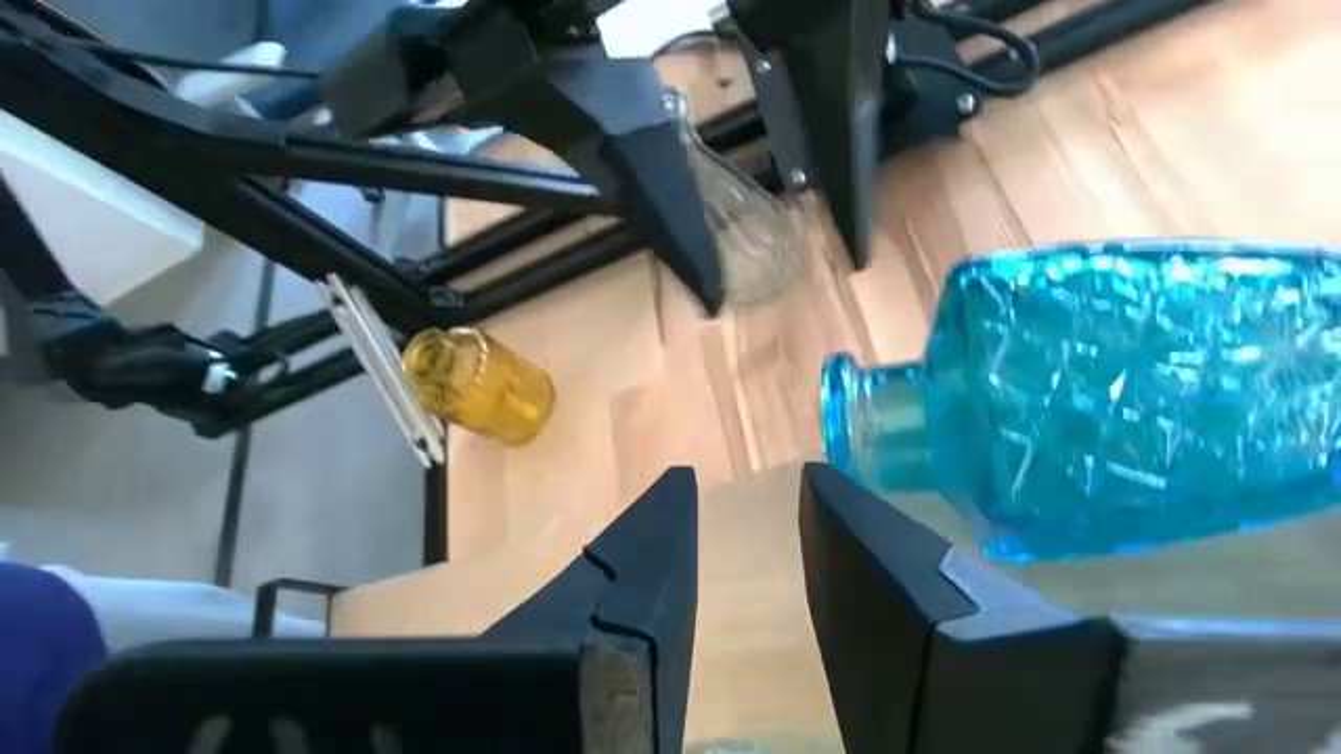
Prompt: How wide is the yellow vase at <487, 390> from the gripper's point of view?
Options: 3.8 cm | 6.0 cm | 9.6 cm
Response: 6.0 cm

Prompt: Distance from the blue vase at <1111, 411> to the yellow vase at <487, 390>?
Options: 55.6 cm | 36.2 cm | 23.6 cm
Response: 36.2 cm

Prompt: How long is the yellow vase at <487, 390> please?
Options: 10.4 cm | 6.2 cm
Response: 10.4 cm

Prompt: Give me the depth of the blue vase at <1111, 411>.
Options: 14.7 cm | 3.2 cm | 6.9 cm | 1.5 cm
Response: 14.7 cm

